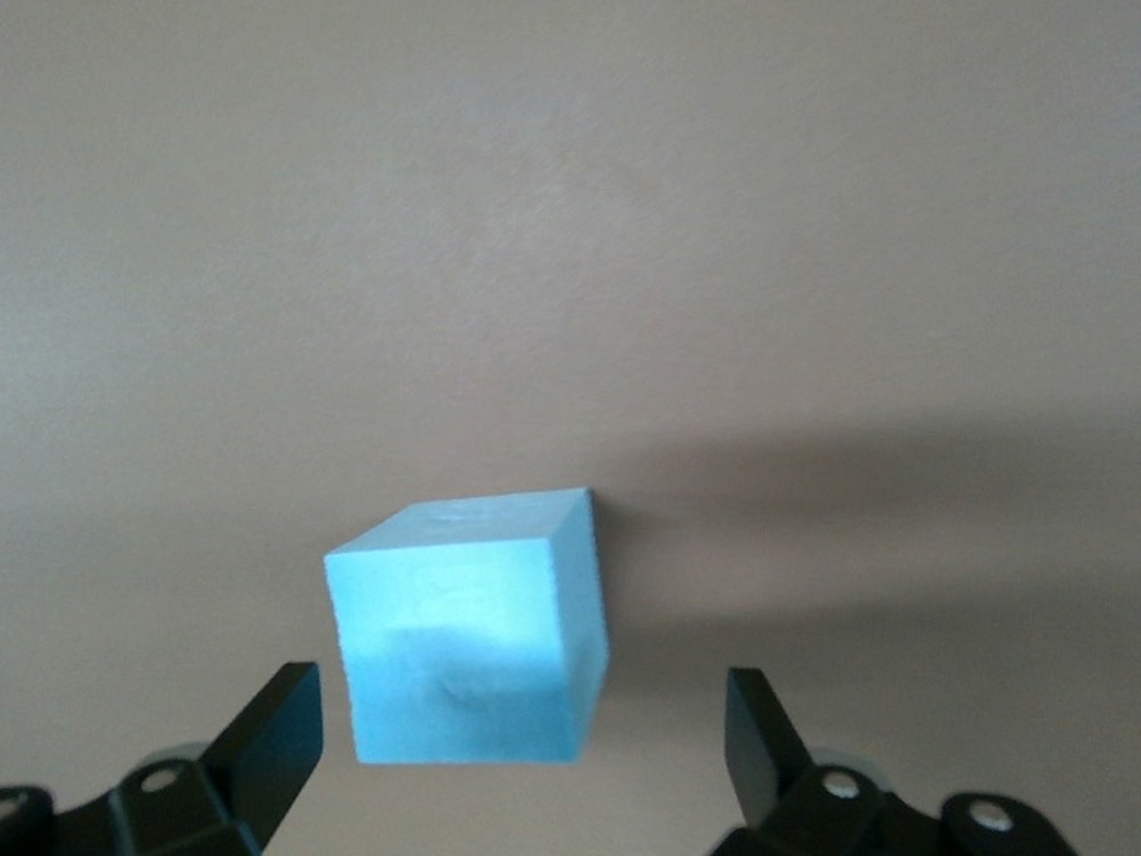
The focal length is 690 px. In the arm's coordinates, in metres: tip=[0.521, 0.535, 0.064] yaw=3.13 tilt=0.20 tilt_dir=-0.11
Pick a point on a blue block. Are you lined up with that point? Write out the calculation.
Blue block: pixel (469, 598)
Spot straight below the gripper: (529, 681)
Gap right in the image ≈ -0.013 m
Gap up in the image ≈ 0.021 m
Image right, in the arm's axes = (cos(yaw), sin(yaw)) = (cos(3.13), sin(3.13)) = (-1.000, 0.012)
Image up, in the arm's axes = (-sin(yaw), cos(yaw)) = (-0.012, -1.000)
Move = gap right * image right + gap up * image up = -0.013 * (-1.000, 0.012) + 0.021 * (-0.012, -1.000) = (0.013, -0.021) m
New position = tip + move = (0.521, 0.535) + (0.013, -0.021) = (0.534, 0.514) m
Length of the move = sqrt(0.013^2 + (-0.021)^2) = 0.025 m
Lined up (within 0.02 m)? 0.025 >= 0.02, so no
